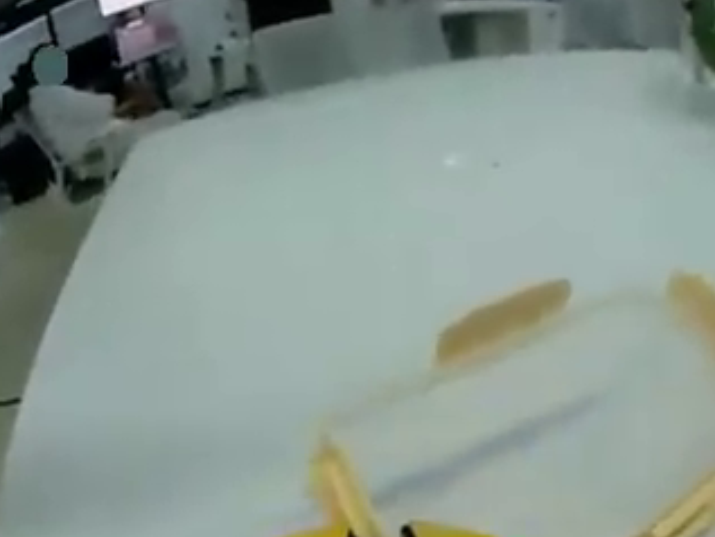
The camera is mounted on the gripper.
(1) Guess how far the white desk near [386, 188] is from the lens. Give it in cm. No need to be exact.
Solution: Around 50 cm.
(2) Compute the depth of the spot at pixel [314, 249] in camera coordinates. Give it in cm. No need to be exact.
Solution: Approximately 42 cm.
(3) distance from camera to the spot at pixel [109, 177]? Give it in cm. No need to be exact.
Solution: 195 cm from the camera.
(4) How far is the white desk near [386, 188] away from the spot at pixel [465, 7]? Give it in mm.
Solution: Straight line: 3000 mm.
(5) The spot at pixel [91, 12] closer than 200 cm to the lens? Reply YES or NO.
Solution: NO
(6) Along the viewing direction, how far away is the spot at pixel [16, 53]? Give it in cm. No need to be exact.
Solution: I'd say 372 cm.
